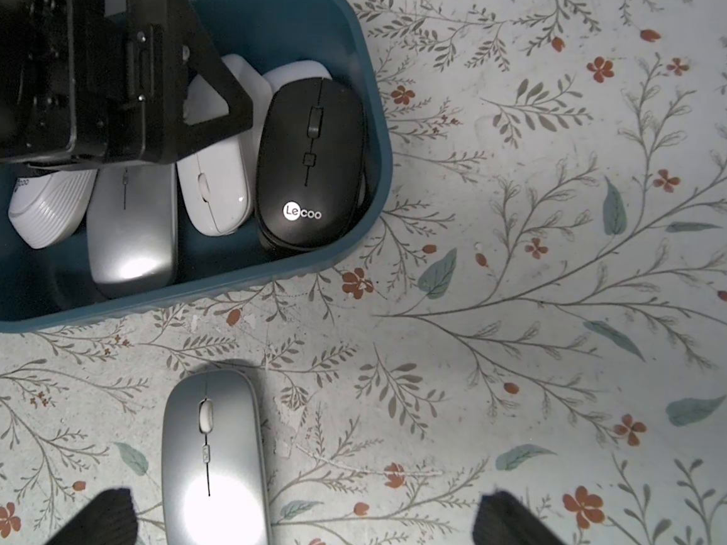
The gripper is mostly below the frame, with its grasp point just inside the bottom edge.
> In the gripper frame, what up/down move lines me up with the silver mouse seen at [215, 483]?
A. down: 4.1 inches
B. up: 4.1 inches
A
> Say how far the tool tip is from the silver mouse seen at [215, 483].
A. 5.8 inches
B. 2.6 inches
A
